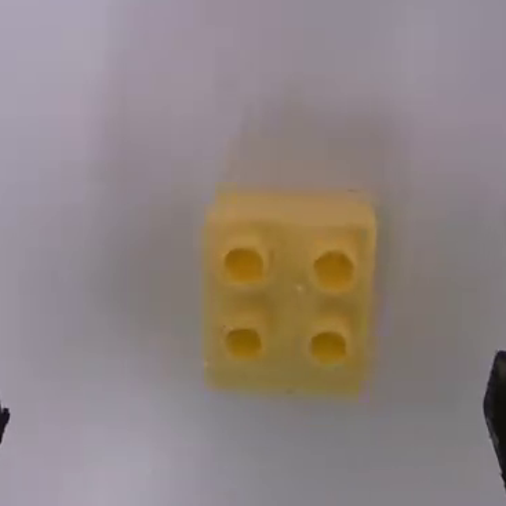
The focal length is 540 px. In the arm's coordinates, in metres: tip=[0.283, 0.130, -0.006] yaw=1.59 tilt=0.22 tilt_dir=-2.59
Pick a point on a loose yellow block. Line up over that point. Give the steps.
Loose yellow block: pixel (290, 294)
Spot straight below the gripper: (248, 358)
Offset right in the picture: about 0.008 m
Offset up in the picture: about 0.013 m
Picture right, in the arm's axes = (cos(yaw), sin(yaw)) = (cos(1.59), sin(1.59)) = (-0.019, 1.000)
Picture up, in the arm's axes = (-sin(yaw), cos(yaw)) = (-1.000, -0.019)
Move = offset right * picture right + offset up * picture up = 0.008 * (-0.019, 1.000) + 0.013 * (-1.000, -0.019) = (-0.013, 0.008) m
New position = tip + move = (0.283, 0.130) + (-0.013, 0.008) = (0.270, 0.138) m
Length of the move = sqrt((-0.013)^2 + 0.008^2) = 0.015 m
Already lined up (within 0.02 m)? 0.015 < 0.02, so yes
